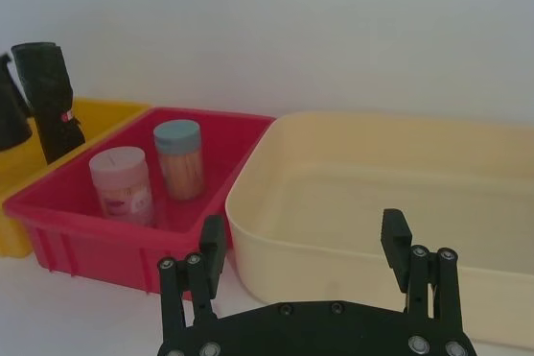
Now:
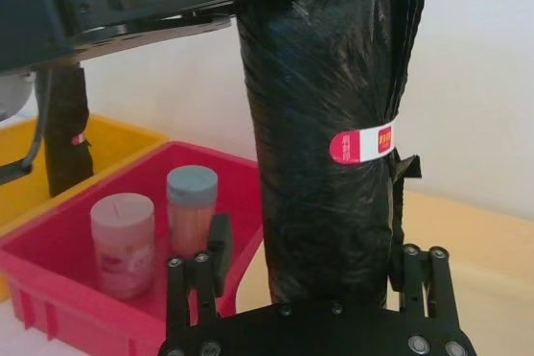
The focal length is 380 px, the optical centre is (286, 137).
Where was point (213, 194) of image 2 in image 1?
[198, 140]
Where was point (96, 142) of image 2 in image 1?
[84, 120]
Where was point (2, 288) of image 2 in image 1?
[22, 243]
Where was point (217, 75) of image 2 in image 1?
[186, 41]
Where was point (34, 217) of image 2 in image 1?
[40, 177]
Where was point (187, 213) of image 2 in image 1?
[177, 160]
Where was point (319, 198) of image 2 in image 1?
moved
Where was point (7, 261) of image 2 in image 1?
[23, 209]
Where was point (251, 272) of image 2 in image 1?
[238, 189]
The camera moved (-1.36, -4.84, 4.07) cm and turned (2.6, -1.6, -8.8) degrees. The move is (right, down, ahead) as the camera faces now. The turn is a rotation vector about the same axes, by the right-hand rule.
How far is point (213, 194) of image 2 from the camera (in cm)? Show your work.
In image 1: (198, 140)
Lens distortion: small
Corrected for the turn = (198, 140) rotated by (-2.6, 1.6, 8.8) degrees = (208, 145)
Disparity in y = 145 − 194 = -49 px
Pixels from centre = 145 − 137 = 8 px
Depth = (focal length × move down − pixels from centre × move ahead) / disparity = (380 × (-4.84) − 8 × 4.07) / (-49) = (-1839.2 − 32.56) / (-49) = -1871.76 / (-49) = 38.2 cm
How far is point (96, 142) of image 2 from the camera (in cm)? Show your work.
In image 1: (84, 120)
Lens distortion: small
Corrected for the turn = (84, 120) rotated by (-2.6, 1.6, 8.8) degrees = (101, 108)
Disparity in y = 108 − 142 = -34 px
Pixels from centre = 108 − 137 = -29 px
Depth = (focal length × move down − pixels from centre × move ahead) / disparity = (380 × (-4.84) − (-29) × 4.07) / (-34) = (-1839.2 − (-118.03)) / (-34) = -1721.17 / (-34) = 50.6 cm
